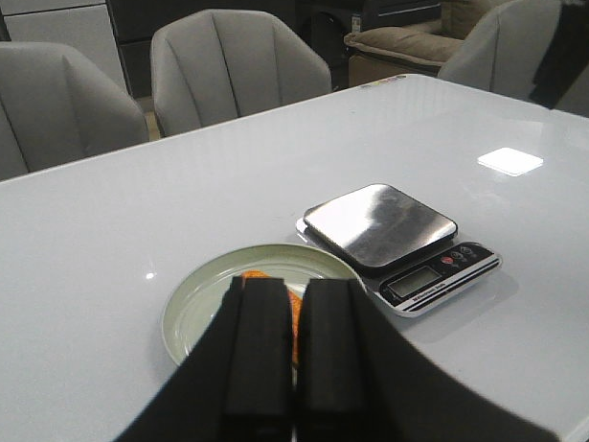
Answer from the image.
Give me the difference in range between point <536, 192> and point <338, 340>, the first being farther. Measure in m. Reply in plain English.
0.557 meters behind.

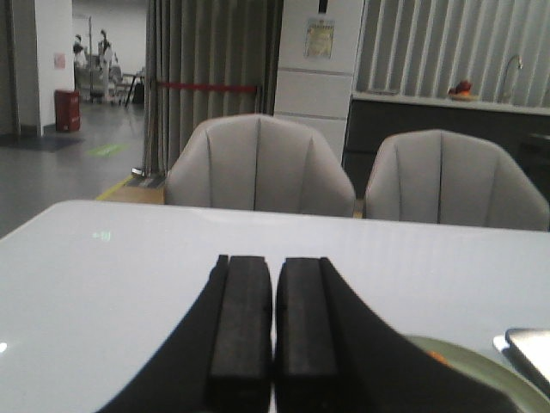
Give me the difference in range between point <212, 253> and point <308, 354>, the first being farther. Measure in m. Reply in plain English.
0.588 meters behind.

